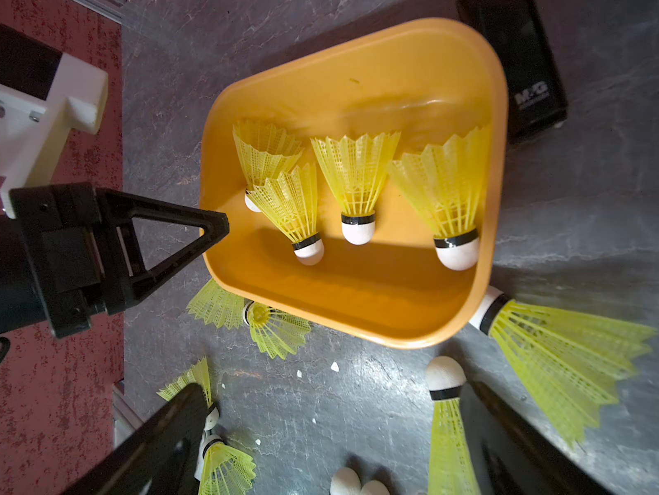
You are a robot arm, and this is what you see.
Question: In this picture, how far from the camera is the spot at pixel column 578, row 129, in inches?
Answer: Roughly 6.1 inches

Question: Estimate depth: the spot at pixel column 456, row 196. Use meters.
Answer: Roughly 0.155 meters

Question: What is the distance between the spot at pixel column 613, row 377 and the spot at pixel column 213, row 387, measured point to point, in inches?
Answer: Roughly 16.0 inches

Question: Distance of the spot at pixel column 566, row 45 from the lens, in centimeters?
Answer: Roughly 15.6 centimeters

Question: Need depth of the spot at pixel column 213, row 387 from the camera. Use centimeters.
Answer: Roughly 38.5 centimeters

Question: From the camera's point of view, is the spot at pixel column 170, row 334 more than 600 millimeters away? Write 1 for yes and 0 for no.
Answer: 0

